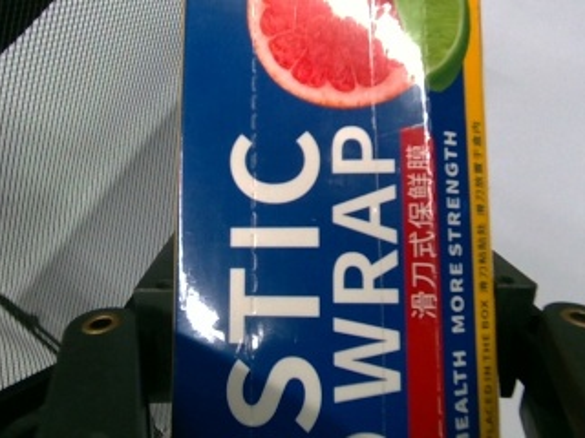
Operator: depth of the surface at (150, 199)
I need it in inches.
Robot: Estimated at 11.6 inches.
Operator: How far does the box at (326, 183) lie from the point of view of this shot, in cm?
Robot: Around 6.4 centimetres.
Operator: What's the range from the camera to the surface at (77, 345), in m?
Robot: Approximately 0.060 metres.
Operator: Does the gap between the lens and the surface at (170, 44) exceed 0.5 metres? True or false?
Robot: false
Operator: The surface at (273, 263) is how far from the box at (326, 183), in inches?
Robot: It's about 0.6 inches.
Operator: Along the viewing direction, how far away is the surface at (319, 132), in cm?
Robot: 6.5 centimetres.
